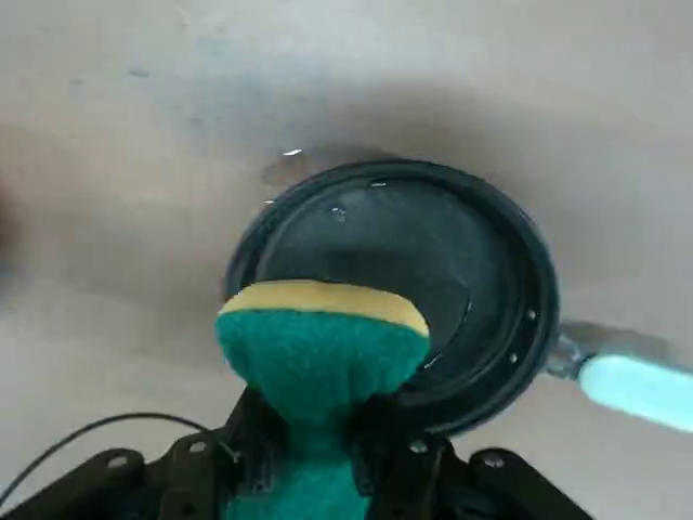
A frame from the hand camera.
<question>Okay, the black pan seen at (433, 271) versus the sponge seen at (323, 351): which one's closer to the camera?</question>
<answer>The sponge</answer>
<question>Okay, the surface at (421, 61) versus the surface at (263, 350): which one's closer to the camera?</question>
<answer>The surface at (263, 350)</answer>
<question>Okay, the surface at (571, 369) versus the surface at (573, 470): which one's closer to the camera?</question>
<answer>The surface at (571, 369)</answer>
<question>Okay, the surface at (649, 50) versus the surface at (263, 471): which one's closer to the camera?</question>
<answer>The surface at (263, 471)</answer>
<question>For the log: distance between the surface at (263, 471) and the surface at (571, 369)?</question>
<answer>About 6.6 inches</answer>
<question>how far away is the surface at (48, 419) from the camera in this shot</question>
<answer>About 11.4 inches</answer>
